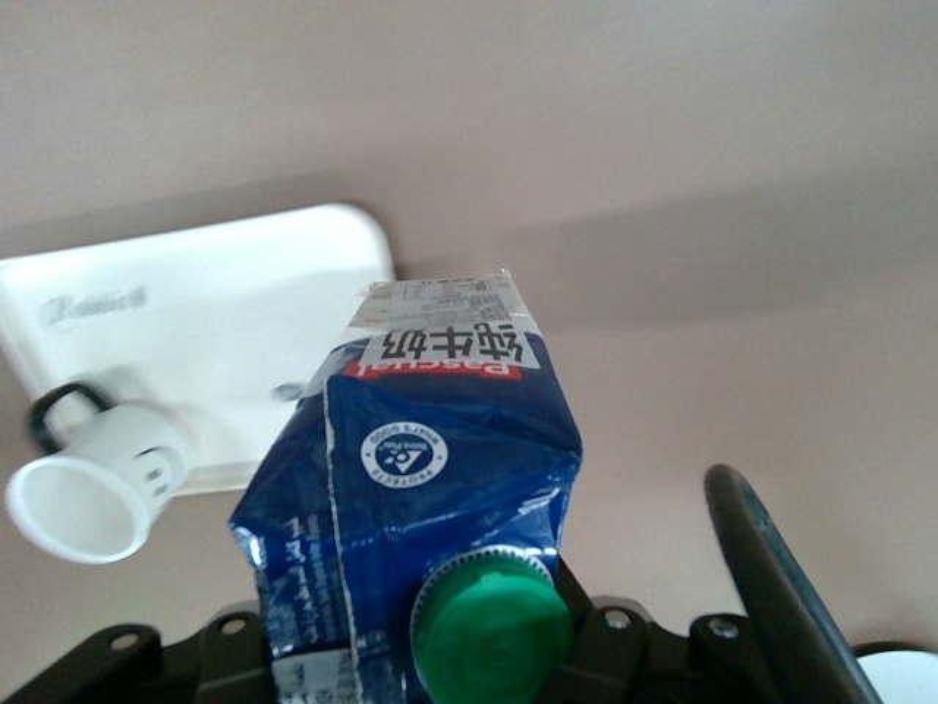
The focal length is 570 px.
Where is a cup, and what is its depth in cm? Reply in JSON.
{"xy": [85, 502], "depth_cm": 44.7}
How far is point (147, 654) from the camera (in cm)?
10.1
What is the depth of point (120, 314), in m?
0.43
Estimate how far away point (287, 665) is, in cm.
9.2
